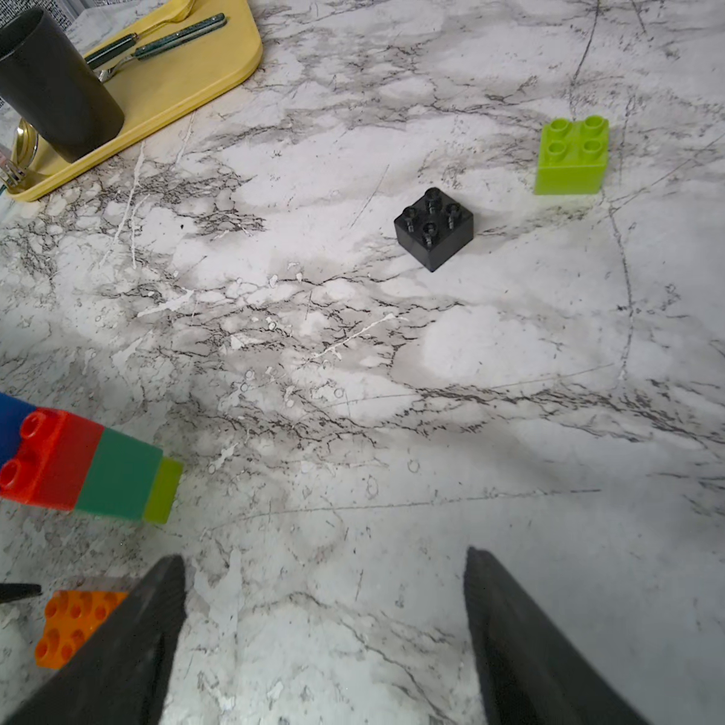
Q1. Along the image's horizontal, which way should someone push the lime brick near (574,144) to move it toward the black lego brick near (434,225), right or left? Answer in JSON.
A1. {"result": "left"}

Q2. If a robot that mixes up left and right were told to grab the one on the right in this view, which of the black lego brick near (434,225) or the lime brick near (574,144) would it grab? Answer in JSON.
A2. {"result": "the black lego brick"}

